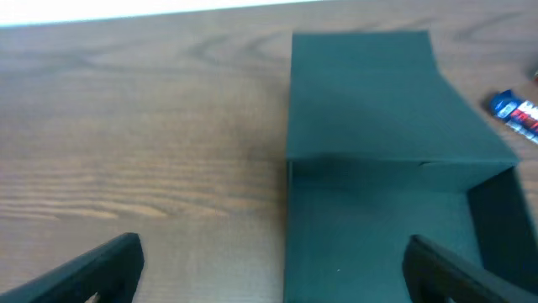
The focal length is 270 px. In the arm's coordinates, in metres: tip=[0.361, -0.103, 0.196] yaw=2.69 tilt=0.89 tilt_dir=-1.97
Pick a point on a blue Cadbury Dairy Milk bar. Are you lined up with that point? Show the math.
Blue Cadbury Dairy Milk bar: at (514, 109)
Spot straight below the gripper: (281, 268)
Error right in the image: about 0.272 m
Error up in the image: about 0.170 m
Image right, in the arm's axes = (cos(yaw), sin(yaw)) = (cos(2.69), sin(2.69)) = (-0.900, 0.436)
Image up, in the arm's axes = (-sin(yaw), cos(yaw)) = (-0.436, -0.900)
Move = error right * image right + error up * image up = 0.272 * (-0.900, 0.436) + 0.170 * (-0.436, -0.900) = (-0.319, -0.034) m
Target = tip + move = (0.361, -0.103) + (-0.319, -0.034) = (0.042, -0.137) m
Distance to move = sqrt((-0.319)^2 + (-0.034)^2) = 0.321 m
Lined up (within 0.02 m)? 0.321 >= 0.02, so no
